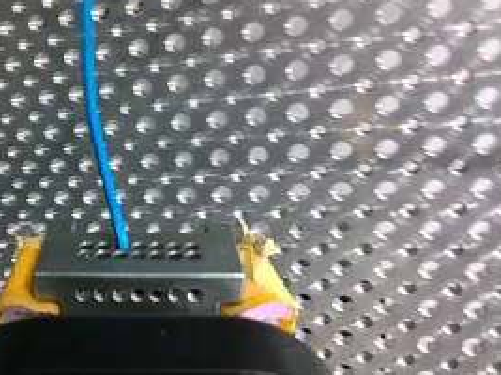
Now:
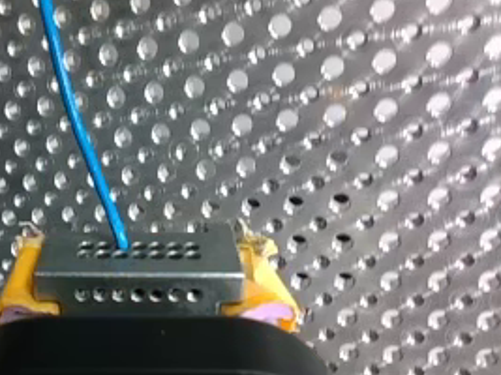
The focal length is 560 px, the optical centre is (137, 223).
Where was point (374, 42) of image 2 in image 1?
[422, 214]
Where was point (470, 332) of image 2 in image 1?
out of view
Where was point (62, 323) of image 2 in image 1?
on the gripper
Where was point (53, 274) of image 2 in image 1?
on the gripper
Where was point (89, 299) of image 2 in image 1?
on the gripper
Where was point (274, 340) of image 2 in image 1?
on the gripper
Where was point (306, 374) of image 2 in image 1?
on the gripper
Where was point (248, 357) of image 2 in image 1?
on the gripper
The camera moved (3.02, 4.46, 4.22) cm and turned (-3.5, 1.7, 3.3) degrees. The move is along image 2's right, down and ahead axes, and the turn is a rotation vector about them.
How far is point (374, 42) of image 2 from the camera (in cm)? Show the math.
In image 1: (422, 214)
Lens distortion: small
With the camera's turn undone = (422, 214) rotated by (3.5, -1.7, -3.3) degrees = (400, 164)
Parallax in y = 164 - 42 = 122 px
Pixels from centre = 164 - 223 = -59 px
Depth = (focal length × move down - pixels from centre × move ahead) / parallax = (560 × 4.46 - (-59) × 4.22) / 122 = (2497.6 - (-248.98)) / 122 = 2746.58 / 122 = 22.5 cm
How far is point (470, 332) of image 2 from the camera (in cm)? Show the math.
In image 1: out of view, so can't triangulate
Depth ≈ 25.9 cm
